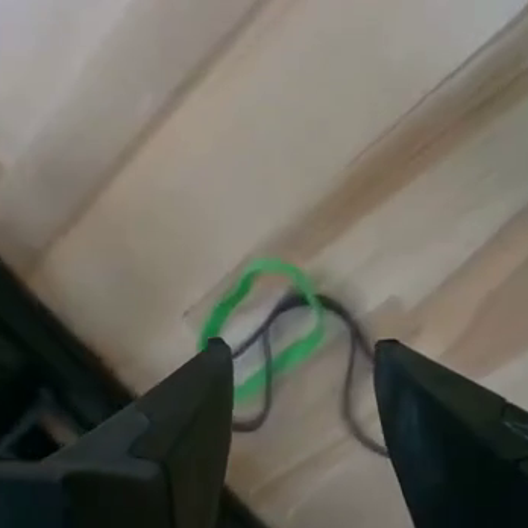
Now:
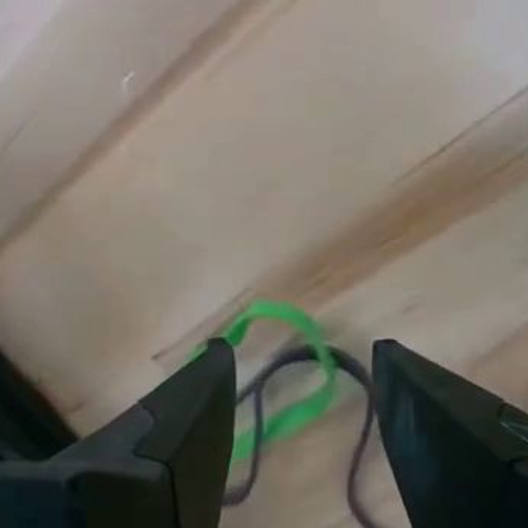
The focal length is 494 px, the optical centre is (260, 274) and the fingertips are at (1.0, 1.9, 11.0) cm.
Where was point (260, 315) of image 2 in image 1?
[262, 272]
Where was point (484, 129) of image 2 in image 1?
[423, 109]
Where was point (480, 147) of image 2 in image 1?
[420, 124]
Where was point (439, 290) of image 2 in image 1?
[397, 240]
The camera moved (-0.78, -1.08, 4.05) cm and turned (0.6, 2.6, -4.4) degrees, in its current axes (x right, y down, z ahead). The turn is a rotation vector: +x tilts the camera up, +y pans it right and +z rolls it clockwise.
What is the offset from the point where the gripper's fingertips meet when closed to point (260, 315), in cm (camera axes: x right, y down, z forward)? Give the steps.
Same point in image 1: (262, 272)
Lens distortion: small
Without the rotation = (262, 272) rotated by (-0.6, -2.6, 4.4) degrees = (240, 276)
Shift in y = 276 - 315 = -39 px
Pixels from centre = 276 - 274 = 2 px
Depth = (focal length * move down - pixels from centre * move ahead) / shift = (494 * (-1.08) - 2 * 4.05) / (-39) = (-533.52 - 8.1) / (-39) = -541.62 / (-39) = 13.9 cm
Right of the camera = (x - centre x) * depth / focal length = (260 - 260) * 13.9 / 494 = 0.0 cm
Down from the camera = (y - centre y) * depth / focal length = (315 - 274) * 13.9 / 494 = 1.2 cm
Offset = (right, down, depth) - fingertips = (0.0, 1.2, 13.9) - (1.0, 1.9, 11.0) = (-1.0, -0.7, 2.9) cm
Would closing now pinch that exact spot? no
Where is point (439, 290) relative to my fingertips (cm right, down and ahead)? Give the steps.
Same point in image 1: (397, 240)
Lens distortion: small
Without the rotation = (397, 240) rotated by (-0.6, -2.6, 4.4) degrees = (375, 255)
Shift in x = 375 - 439 = -64 px
Pixels from centre = 375 - 260 = 115 px
Depth = (focal length * move right - pixels from centre * move ahead) / shift = (494 * (-0.78) - 115 * 4.05) / (-64) = (-385.32 - 465.75) / (-64) = -851.07 / (-64) = 13.3 cm
Right of the camera = (x - centre x) * depth / focal length = (439 - 260) * 13.3 / 494 = 4.8 cm
Down from the camera = (y - centre y) * depth / focal length = (290 - 274) * 13.3 / 494 = 0.4 cm
Offset = (right, down, depth) - fingertips = (4.8, 0.4, 13.3) - (1.0, 1.9, 11.0) = (3.8, -1.5, 2.3) cm
Would closing now pinch that exact spot? no
